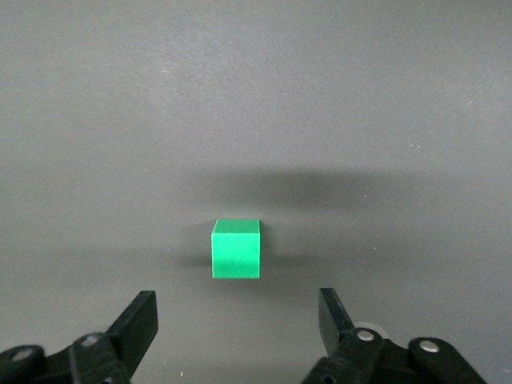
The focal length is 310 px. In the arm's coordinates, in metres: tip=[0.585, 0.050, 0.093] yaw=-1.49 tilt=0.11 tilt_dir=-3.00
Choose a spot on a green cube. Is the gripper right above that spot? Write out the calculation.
Green cube: pixel (235, 236)
Spot straight below the gripper: (243, 268)
Error right in the picture ~ -0.004 m
Error up in the picture ~ 0.024 m
Picture right, in the arm's axes = (cos(yaw), sin(yaw)) = (cos(-1.49), sin(-1.49)) = (0.081, -0.997)
Picture up, in the arm's axes = (-sin(yaw), cos(yaw)) = (0.997, 0.081)
Move = error right * picture right + error up * picture up = -0.004 * (0.081, -0.997) + 0.024 * (0.997, 0.081) = (0.024, 0.006) m
Goal = tip + move = (0.585, 0.050) + (0.024, 0.006) = (0.609, 0.056) m
Distance to move = sqrt(0.024**2 + 0.006**2) = 0.025 m
Lined up (within 0.02 m)? 0.025 >= 0.02, so no
